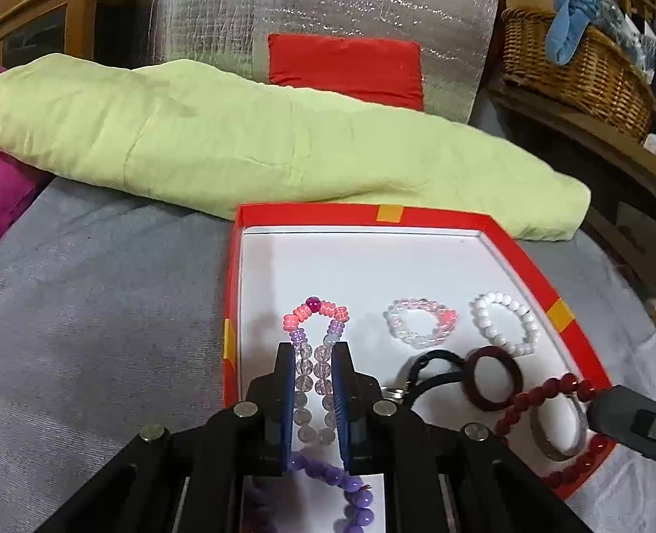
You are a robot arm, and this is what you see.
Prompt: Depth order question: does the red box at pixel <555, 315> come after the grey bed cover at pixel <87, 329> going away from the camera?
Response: Yes.

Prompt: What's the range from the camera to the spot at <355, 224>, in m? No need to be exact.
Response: 0.27

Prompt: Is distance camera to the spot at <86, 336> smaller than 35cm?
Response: Yes.

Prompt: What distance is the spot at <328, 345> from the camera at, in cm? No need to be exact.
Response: 12

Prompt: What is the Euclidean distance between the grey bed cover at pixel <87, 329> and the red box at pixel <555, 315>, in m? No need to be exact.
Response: 0.37

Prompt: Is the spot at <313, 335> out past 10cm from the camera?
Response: Yes.

